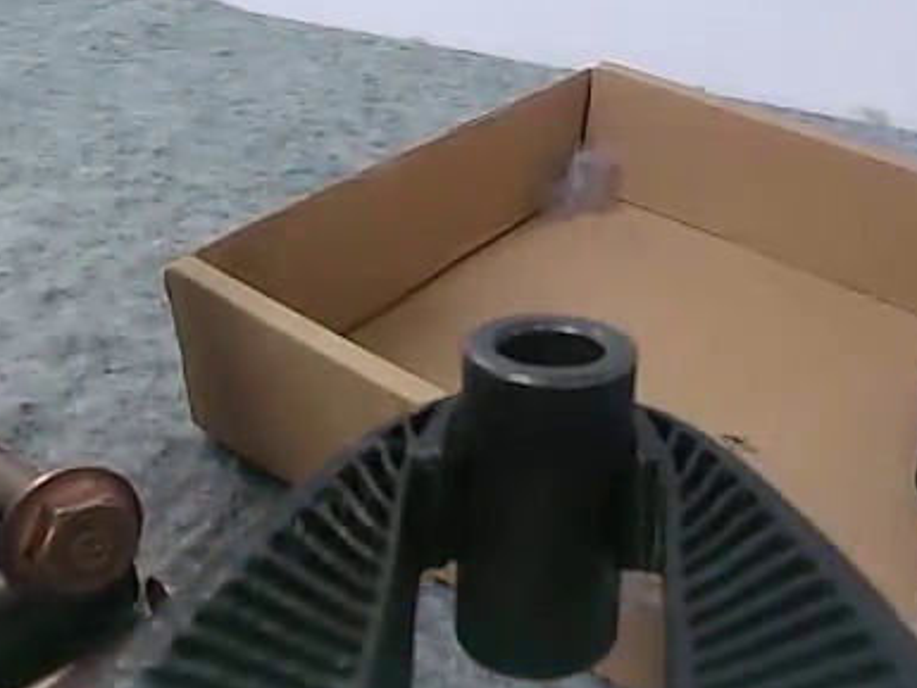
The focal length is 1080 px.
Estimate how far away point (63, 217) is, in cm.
30.4
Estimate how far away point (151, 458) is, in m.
0.224
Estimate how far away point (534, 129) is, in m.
0.291
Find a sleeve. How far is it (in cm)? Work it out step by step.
Position in the image: (539, 489)
Edges: (537, 677), (549, 316)
Span in the image = √((549 - 537)² + (677 - 316)²) = 361 px
True span ≈ 3.9 cm
Depth = focal length · true span / span in the image = 1080 · 3.9 / 361 = 11.7 cm
